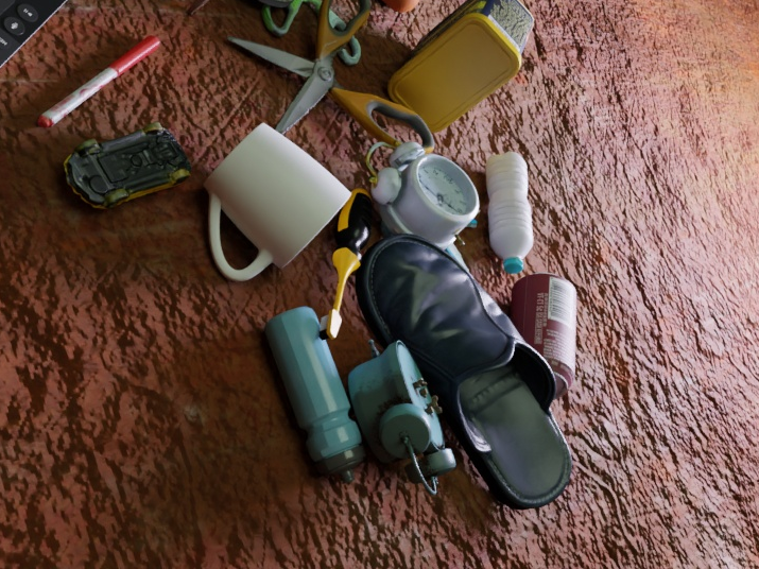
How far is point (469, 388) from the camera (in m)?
0.77
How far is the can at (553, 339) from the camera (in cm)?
91.9
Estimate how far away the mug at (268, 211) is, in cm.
74.9
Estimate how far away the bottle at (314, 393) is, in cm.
71.5
